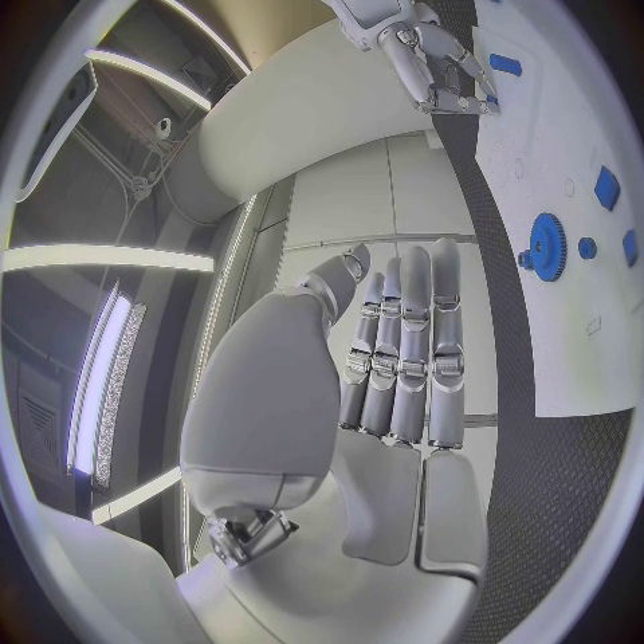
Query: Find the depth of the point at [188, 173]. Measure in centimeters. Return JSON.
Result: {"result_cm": 113.5}
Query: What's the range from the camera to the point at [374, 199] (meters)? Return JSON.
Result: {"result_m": 1.189}
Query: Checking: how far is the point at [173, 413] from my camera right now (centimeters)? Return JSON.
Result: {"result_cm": 109.7}
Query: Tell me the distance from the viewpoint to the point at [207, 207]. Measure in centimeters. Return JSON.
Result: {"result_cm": 148.0}
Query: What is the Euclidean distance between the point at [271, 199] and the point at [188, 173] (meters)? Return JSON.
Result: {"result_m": 1.124}
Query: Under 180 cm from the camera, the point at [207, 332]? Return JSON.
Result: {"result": true}
